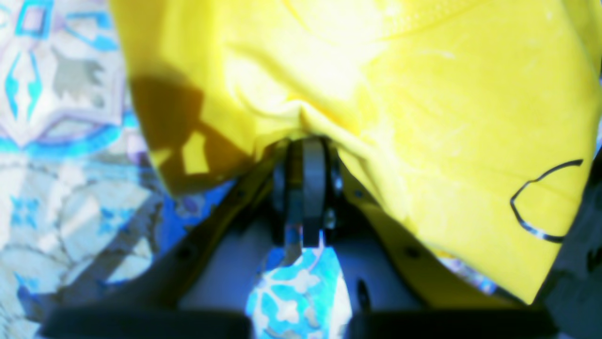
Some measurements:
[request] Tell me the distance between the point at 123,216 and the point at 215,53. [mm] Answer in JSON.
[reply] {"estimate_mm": 76}
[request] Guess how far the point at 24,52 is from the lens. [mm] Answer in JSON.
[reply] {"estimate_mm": 83}
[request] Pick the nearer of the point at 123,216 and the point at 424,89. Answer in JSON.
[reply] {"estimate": "point at 123,216"}
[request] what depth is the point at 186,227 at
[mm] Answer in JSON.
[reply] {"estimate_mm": 108}
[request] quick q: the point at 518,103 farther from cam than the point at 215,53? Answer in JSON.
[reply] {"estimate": true}
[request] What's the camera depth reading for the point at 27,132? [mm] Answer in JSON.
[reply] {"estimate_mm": 87}
